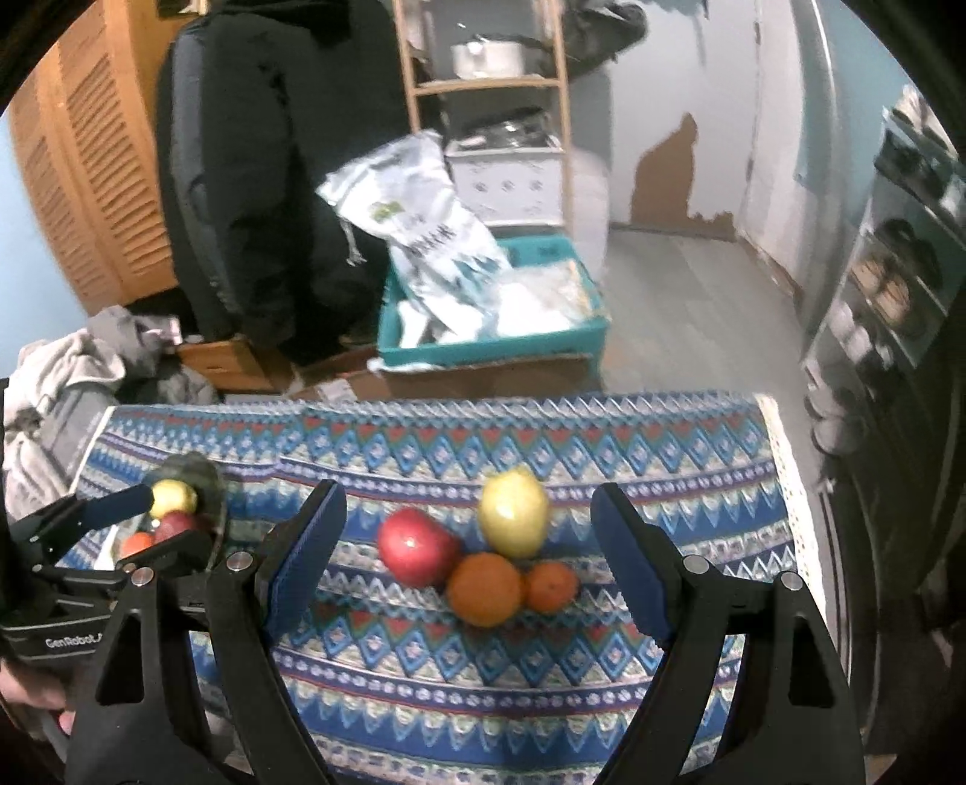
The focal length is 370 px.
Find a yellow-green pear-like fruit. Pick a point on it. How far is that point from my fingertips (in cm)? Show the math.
Where the fingertips would meet: pixel (470, 493), depth: about 12.9 cm
Yellow-green pear-like fruit: pixel (514, 511), depth: about 29.5 cm
Ahead = object depth - fingertip depth = 29.5 - 12.9 = 16.6 cm
Right of the fingertips: about 3.8 cm
Down from the fingertips: about 6.3 cm
Distance = sqrt(ahead^2 + right^2 + down^2) = sqrt(16.6^2 + 3.8^2 + 6.3^2) = 18.2 cm
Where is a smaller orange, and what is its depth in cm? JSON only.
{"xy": [550, 585], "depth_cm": 26.8}
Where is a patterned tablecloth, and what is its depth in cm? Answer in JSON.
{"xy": [542, 676], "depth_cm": 24.3}
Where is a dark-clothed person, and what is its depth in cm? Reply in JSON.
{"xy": [273, 152], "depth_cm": 44.5}
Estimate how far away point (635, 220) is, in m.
1.41
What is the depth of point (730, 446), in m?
0.34
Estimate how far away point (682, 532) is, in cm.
30.7
